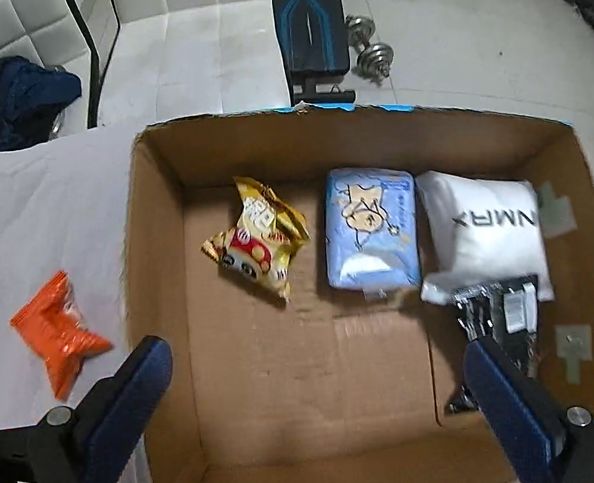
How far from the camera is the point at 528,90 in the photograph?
1303 mm

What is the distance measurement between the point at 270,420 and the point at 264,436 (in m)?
0.015

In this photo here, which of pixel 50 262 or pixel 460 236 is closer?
pixel 460 236

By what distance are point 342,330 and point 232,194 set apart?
14.8 centimetres

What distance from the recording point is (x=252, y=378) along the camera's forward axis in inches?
11.00

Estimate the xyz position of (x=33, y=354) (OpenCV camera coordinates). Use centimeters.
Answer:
(-25.5, 10.9, 27.2)

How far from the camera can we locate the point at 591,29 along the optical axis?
1557mm

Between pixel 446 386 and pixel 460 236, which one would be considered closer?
pixel 460 236

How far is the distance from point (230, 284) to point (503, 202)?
0.234m

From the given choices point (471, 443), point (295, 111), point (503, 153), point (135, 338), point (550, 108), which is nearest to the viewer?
point (135, 338)

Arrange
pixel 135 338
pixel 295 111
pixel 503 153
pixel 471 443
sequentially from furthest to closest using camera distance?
pixel 503 153
pixel 471 443
pixel 295 111
pixel 135 338

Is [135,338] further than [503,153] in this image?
No

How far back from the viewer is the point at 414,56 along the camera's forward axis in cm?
128.8

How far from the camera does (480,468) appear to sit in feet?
0.647

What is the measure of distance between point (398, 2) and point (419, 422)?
1.717 m

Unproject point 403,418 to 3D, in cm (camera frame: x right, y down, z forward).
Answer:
(9.0, 15.3, 27.8)

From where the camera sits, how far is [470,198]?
264mm

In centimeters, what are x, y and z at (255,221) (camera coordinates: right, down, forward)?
(-2.9, -1.4, 25.4)

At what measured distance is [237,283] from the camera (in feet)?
0.969

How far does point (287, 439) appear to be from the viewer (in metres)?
0.268

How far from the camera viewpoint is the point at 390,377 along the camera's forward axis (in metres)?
0.287

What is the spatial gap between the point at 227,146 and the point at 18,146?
2.199 ft

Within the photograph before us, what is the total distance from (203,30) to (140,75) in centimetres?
18.8
